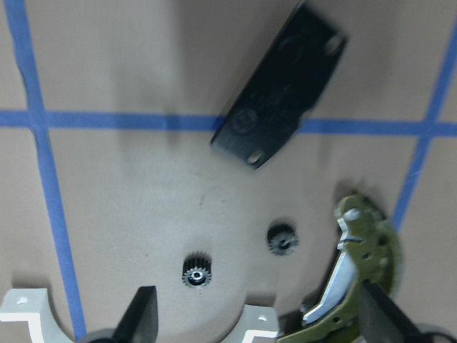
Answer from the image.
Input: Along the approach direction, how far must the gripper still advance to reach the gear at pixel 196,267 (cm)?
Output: That'd be 7.8 cm.
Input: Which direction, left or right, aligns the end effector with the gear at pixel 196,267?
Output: Looks like left.
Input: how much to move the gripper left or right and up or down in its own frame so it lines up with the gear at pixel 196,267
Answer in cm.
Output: Move the gripper 3.8 cm to the left and 2.0 cm down.
